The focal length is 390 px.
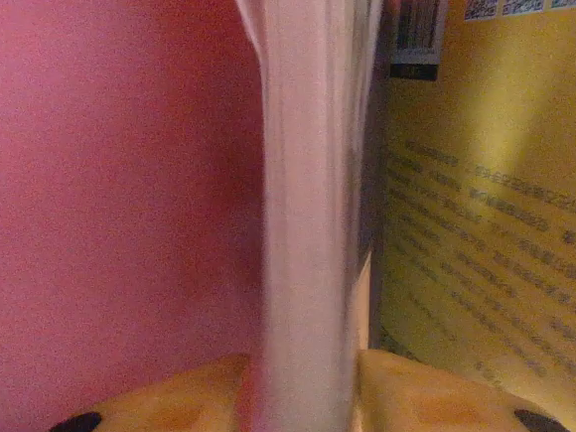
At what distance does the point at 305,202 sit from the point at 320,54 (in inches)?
0.91

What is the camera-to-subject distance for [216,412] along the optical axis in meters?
0.06

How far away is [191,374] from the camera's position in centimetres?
7.7

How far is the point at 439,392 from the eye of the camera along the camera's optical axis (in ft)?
0.23

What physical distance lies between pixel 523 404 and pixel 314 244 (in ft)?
0.14

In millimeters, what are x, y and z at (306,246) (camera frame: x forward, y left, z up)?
(66, -3, -5)

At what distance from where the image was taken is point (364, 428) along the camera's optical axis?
8.0 centimetres

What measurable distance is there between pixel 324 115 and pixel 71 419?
64 millimetres

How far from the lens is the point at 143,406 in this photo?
0.07 meters

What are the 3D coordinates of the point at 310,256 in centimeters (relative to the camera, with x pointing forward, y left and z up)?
(6.6, -0.4, -0.7)

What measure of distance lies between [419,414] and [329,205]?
4.0cm

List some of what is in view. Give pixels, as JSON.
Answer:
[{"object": "yellow printed book cover", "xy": [476, 242]}]

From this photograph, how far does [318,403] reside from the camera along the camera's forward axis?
0.07 metres

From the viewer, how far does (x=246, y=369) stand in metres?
0.08

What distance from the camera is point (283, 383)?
0.218 ft
